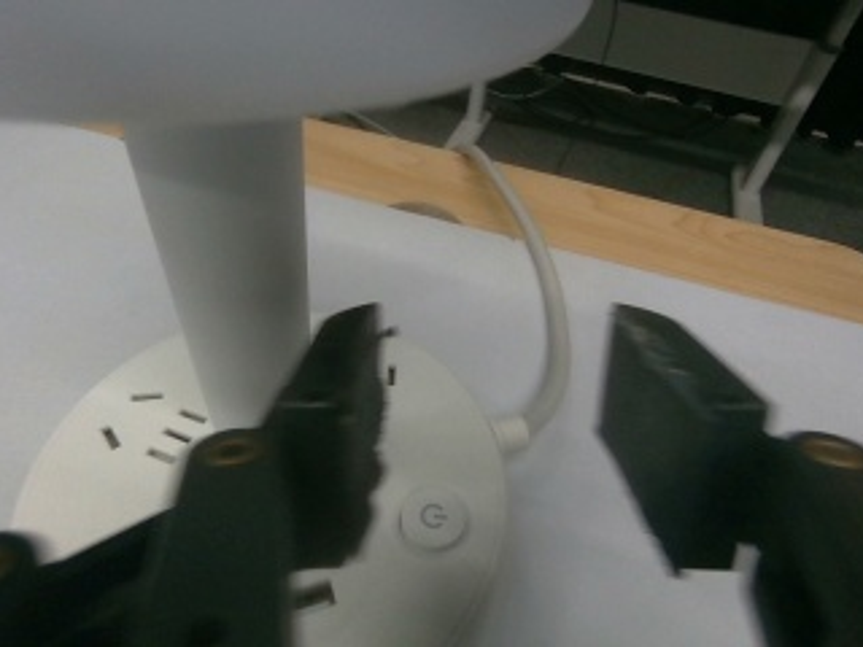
- estimated width of the round power button: 0.016 m
- distance camera to the round power button: 0.139 m
